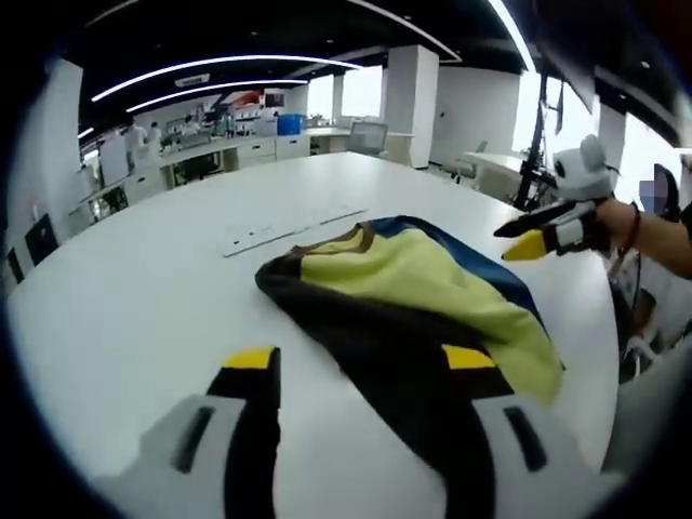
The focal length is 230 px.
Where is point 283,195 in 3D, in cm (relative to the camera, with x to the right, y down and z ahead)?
(-17.7, -14.4, 53.1)

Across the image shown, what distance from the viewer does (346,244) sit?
34.5 centimetres

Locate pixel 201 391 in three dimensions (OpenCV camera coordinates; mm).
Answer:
(-139, 125, 142)

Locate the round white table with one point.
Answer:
[130,292]

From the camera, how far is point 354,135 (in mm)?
2544

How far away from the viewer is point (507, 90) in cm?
287.2

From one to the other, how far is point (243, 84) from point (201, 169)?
4588mm

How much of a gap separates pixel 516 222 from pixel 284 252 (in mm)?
336

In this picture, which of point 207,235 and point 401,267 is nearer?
point 401,267

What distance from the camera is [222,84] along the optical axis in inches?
162.05

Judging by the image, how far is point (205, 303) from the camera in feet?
0.764

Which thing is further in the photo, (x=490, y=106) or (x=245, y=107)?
(x=245, y=107)

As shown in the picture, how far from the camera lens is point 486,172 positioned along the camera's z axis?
6.489ft

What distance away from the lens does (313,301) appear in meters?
0.215

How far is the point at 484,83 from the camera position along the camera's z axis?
3.146 m

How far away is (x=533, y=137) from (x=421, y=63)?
13.053 feet

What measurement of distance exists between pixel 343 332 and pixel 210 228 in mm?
357

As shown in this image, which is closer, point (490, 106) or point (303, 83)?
point (490, 106)
